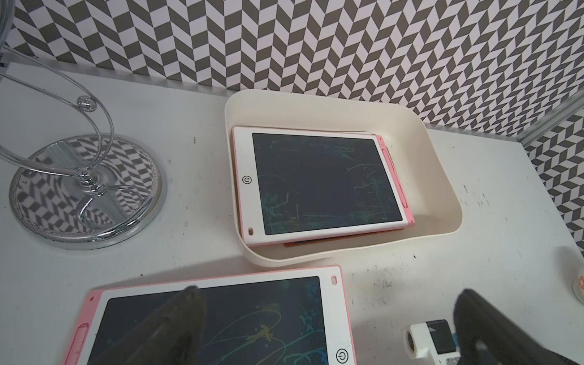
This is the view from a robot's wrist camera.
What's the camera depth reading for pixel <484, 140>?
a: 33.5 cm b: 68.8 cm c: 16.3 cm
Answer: b: 68.8 cm
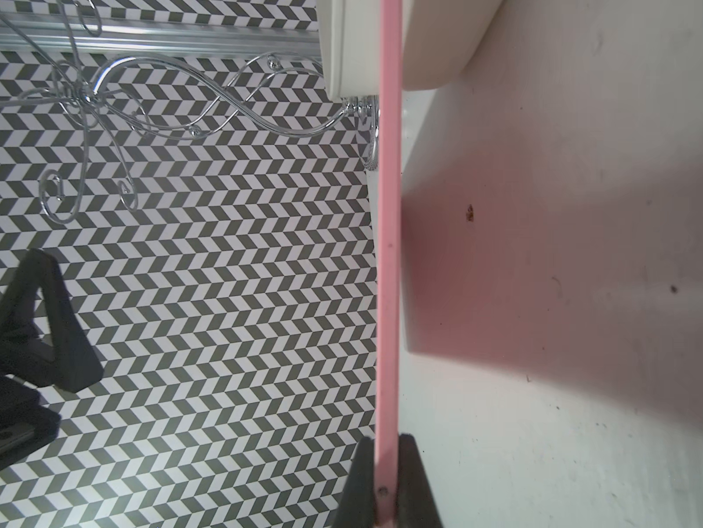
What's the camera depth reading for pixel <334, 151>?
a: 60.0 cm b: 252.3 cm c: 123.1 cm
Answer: a: 60.0 cm
